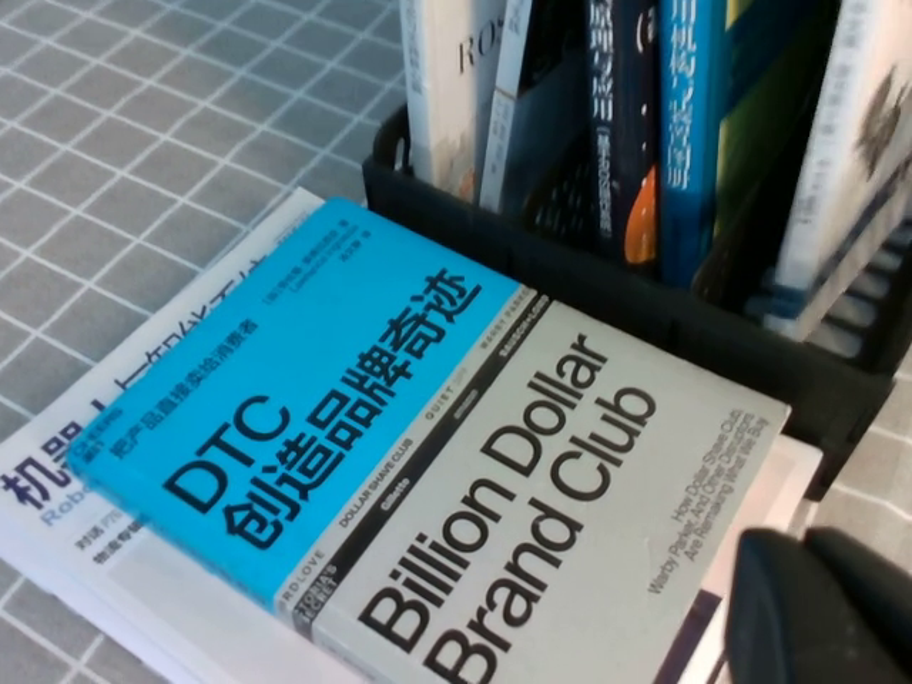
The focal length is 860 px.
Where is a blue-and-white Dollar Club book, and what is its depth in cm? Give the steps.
Pixel: (458, 478)
Endpoints: (171, 352), (695, 597)
Size in pixels = sqrt((695 - 171)**2 + (597 - 352)**2) = 578 px
True size ~ 23.5 cm
Distance from the camera = focal length * true size / size in pixels = 860 * 23.5 / 578 = 35.0 cm
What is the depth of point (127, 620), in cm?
32.5
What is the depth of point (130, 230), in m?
0.515
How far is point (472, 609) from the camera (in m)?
0.306
